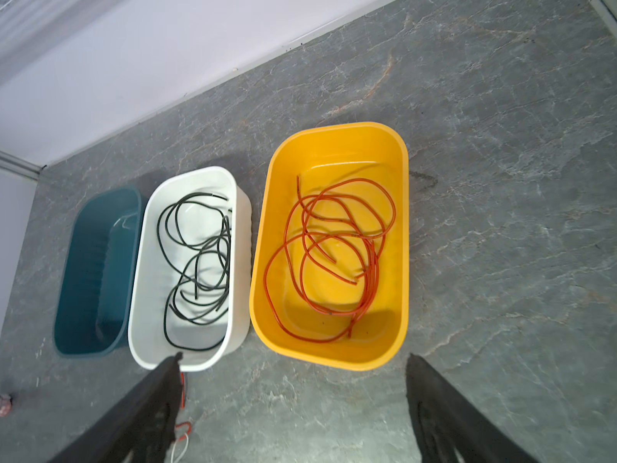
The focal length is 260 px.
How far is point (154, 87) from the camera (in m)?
0.550
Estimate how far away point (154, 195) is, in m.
0.400
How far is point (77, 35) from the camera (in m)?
0.451
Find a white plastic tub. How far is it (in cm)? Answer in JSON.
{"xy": [155, 278], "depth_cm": 38.8}
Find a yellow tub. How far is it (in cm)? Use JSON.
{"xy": [328, 155], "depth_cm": 35.3}
